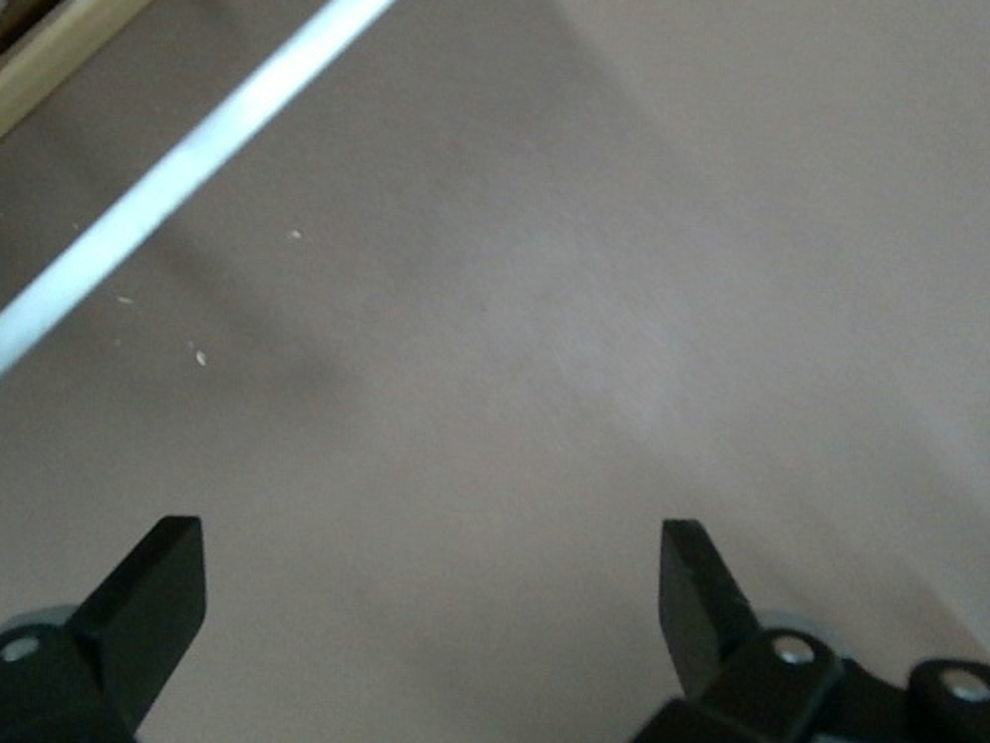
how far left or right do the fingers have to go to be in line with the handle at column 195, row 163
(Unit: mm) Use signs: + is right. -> -40
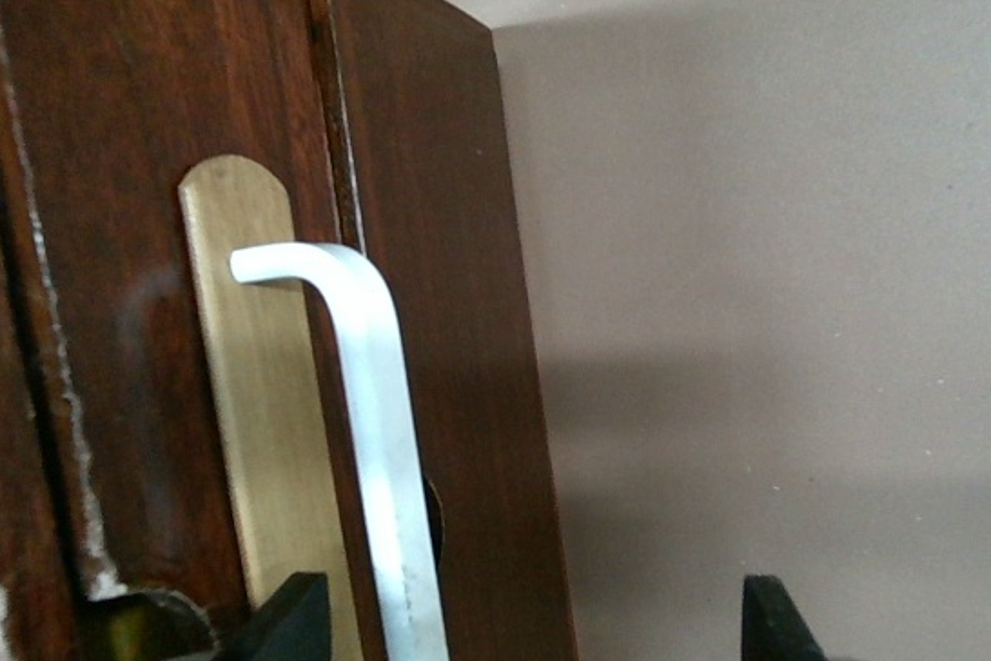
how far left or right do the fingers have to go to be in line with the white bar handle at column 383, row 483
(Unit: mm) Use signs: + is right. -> -30
